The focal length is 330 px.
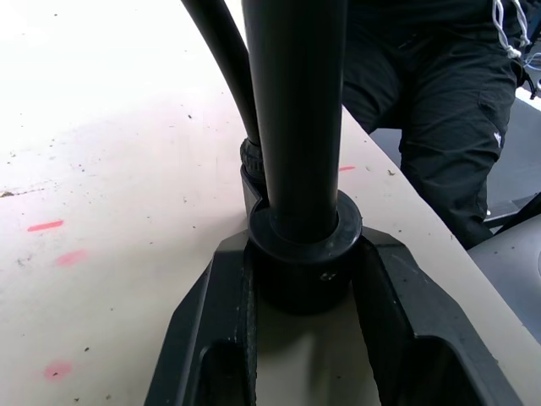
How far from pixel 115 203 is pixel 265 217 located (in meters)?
0.07

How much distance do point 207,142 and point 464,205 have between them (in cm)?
46.5

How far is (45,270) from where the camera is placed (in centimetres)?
10.3

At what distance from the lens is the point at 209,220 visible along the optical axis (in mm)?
117

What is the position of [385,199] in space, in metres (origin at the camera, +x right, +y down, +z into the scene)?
(0.044, -0.001, 0.128)

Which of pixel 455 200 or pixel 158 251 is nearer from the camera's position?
pixel 158 251

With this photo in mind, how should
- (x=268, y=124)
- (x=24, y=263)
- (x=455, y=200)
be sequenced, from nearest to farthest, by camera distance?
1. (x=268, y=124)
2. (x=24, y=263)
3. (x=455, y=200)

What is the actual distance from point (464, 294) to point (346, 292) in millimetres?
38

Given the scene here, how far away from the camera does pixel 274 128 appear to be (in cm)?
6.1

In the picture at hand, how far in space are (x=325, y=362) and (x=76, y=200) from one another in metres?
0.10

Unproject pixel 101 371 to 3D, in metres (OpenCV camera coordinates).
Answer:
(-0.043, 0.042, 0.082)

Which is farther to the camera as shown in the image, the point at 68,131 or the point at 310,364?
the point at 68,131

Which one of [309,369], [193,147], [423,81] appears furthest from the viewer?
[423,81]

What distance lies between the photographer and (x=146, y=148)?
146 mm

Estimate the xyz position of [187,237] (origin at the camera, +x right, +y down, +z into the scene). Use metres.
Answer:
(-0.028, 0.011, 0.111)

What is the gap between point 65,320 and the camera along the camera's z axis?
0.09 metres

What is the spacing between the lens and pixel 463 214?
1.587ft

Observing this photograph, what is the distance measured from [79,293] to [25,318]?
0.01 meters

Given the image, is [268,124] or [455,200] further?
[455,200]

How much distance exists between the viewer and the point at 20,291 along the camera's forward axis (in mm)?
98

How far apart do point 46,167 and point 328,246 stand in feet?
0.41

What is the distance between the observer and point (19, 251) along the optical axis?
0.353 feet

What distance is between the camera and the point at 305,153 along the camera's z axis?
62 millimetres
